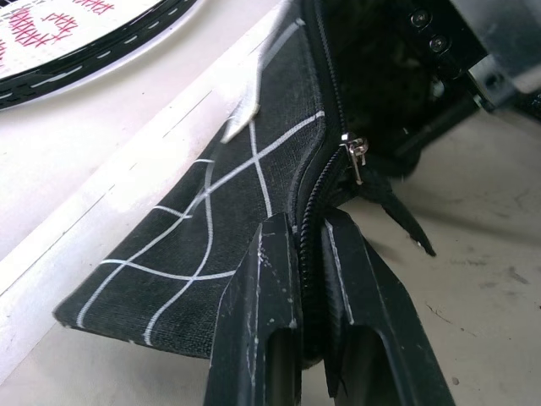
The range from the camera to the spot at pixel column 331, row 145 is 91 mm.
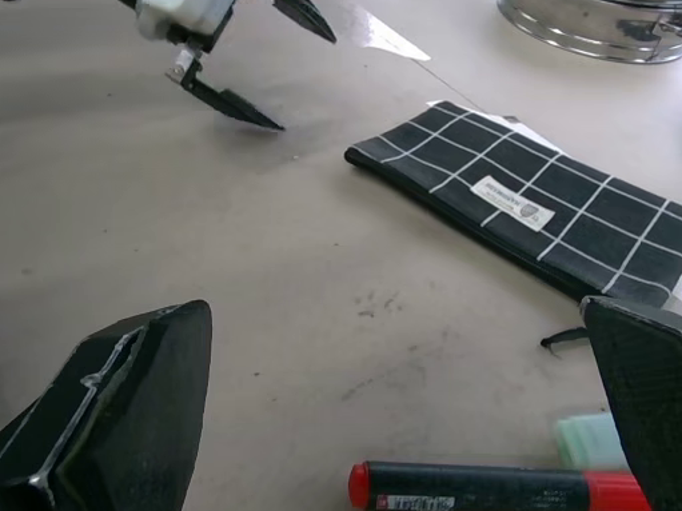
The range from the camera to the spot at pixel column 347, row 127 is 387 mm.
